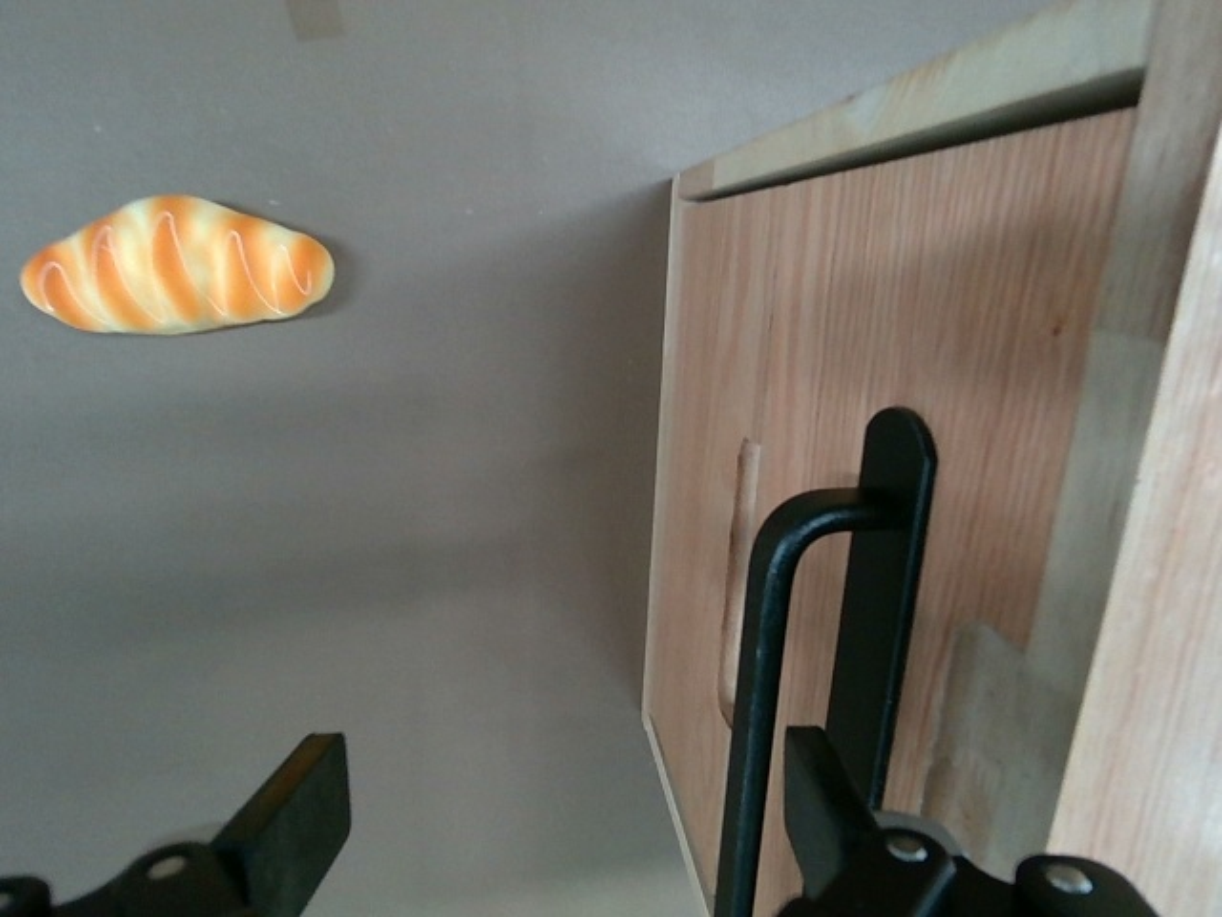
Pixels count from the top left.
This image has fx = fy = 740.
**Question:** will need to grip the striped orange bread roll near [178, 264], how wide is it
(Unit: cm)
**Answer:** around 6 centimetres

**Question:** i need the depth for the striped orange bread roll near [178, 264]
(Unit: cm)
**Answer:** around 34 centimetres

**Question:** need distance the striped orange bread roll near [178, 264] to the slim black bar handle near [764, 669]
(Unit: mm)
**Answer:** around 322 millimetres

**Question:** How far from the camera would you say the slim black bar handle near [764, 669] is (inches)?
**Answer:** around 7 inches

